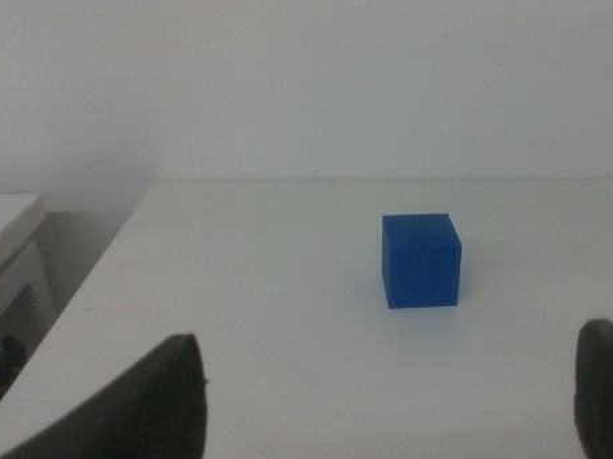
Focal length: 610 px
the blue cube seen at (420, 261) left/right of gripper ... right
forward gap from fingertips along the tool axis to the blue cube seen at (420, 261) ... 0.275 metres
